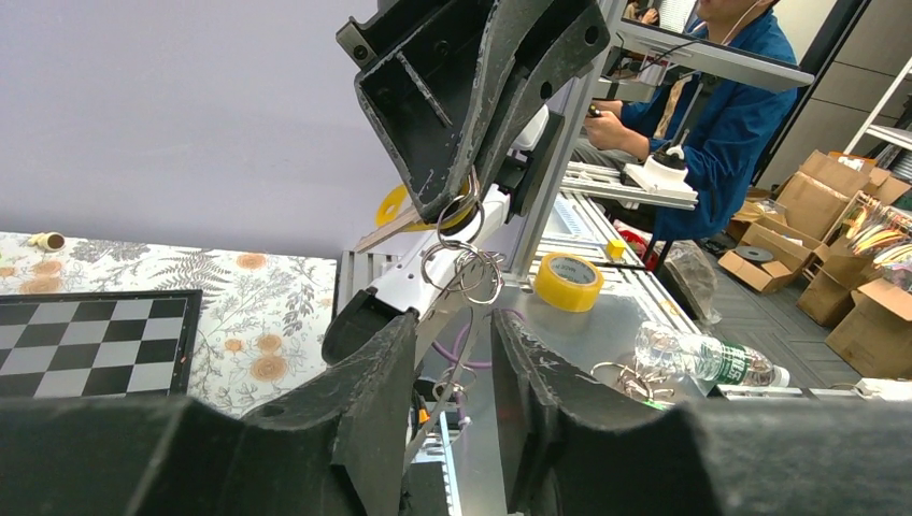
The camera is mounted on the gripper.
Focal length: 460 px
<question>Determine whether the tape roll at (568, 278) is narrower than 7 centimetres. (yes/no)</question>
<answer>no</answer>
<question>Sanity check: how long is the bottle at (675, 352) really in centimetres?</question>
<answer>22.5 centimetres or so.</answer>
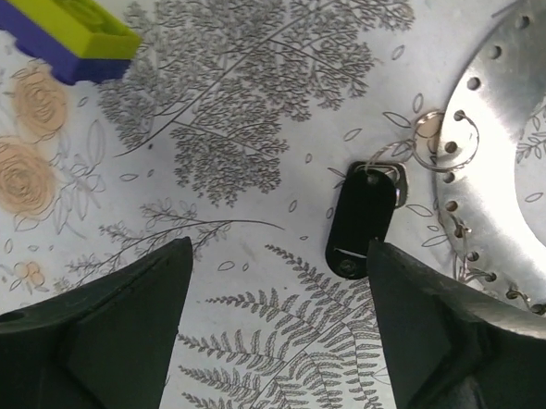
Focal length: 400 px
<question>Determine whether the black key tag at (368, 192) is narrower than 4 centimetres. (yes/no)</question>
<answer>yes</answer>
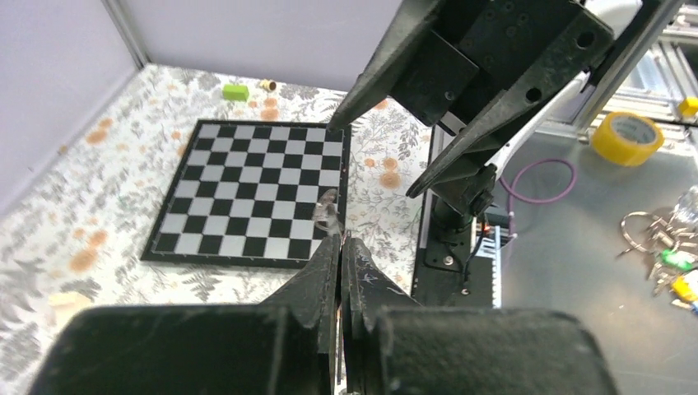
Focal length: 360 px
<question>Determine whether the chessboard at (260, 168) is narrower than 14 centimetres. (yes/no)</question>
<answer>no</answer>
